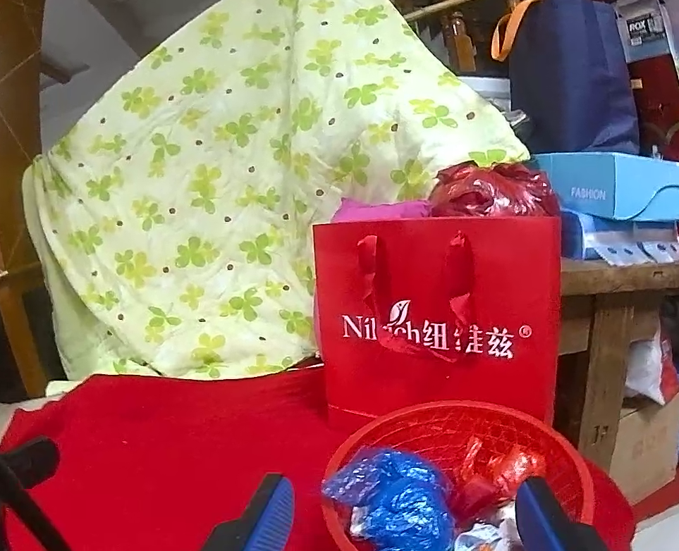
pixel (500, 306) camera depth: 0.482 m
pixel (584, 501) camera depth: 0.277 m
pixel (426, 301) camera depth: 0.542 m
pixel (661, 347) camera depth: 0.729 m
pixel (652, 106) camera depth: 0.649 m
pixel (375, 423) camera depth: 0.420 m
